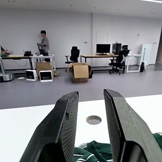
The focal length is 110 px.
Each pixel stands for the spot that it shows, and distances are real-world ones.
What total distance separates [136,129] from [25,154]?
0.179ft

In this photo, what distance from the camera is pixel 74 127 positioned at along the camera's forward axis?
0.08 meters

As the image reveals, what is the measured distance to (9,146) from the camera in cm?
28.9

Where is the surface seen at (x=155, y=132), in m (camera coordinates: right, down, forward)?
(0.221, 0.154, 0.307)

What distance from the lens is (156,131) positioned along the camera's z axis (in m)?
0.31

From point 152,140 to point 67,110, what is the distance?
0.05 metres

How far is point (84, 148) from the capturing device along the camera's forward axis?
0.26m

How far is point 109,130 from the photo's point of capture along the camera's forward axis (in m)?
0.07

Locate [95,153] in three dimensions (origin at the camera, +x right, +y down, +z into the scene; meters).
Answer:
(0.033, 0.166, 0.238)

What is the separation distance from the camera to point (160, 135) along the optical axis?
0.927 ft

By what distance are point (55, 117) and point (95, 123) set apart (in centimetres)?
33.2

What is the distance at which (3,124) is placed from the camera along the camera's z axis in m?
0.37

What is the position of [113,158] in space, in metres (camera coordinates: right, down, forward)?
(0.021, 0.049, 0.065)

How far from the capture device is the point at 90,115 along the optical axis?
407 mm

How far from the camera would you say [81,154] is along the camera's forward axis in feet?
0.75
